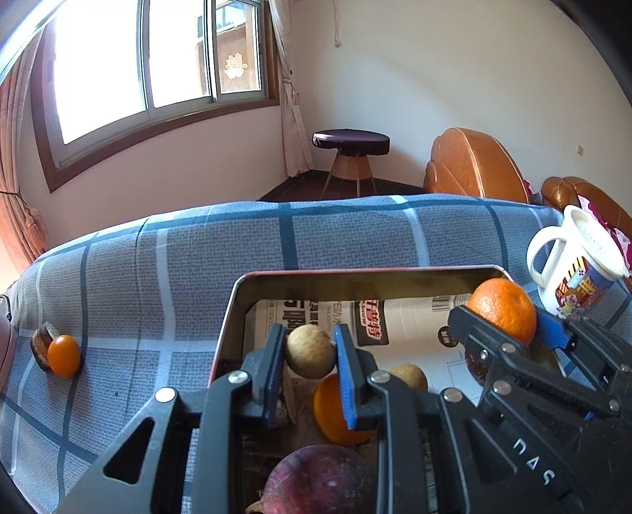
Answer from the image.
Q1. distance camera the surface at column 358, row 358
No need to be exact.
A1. 9 centimeters

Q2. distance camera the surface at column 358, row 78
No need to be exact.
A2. 162 centimeters

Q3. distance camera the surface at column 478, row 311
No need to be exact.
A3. 10 centimeters

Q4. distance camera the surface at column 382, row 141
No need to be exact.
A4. 154 centimeters

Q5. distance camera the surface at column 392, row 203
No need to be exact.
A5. 20 centimeters

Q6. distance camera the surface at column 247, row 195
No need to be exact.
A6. 173 centimeters

